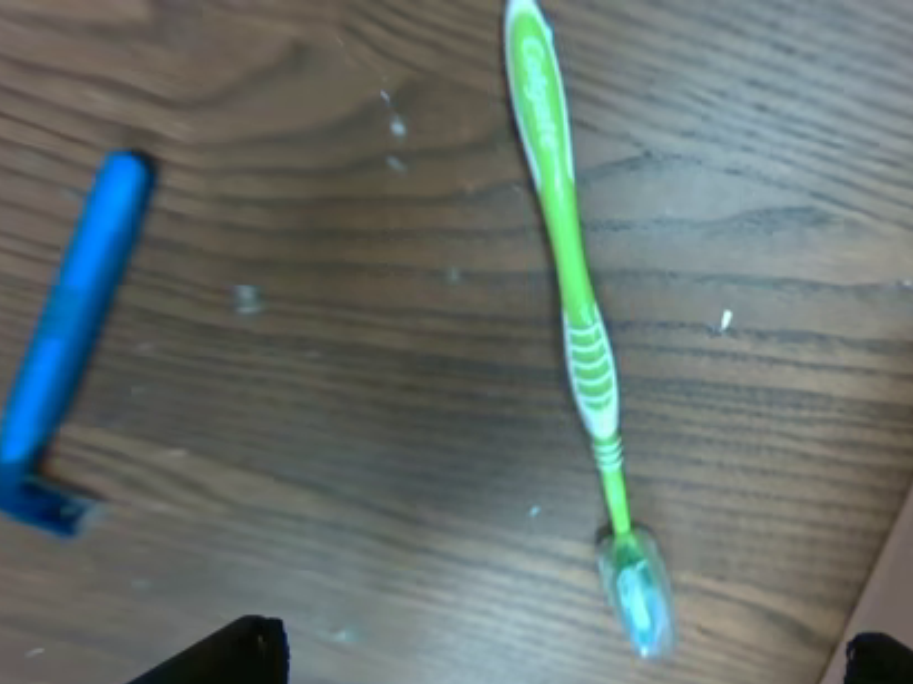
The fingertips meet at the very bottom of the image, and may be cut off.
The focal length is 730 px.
need to line the fingers up with the green toothbrush at <631, 564>, which way, left or right? -> right
I need the approach-axis distance from the fingertips to the green toothbrush at <631, 564>. -> Estimated 104 mm.
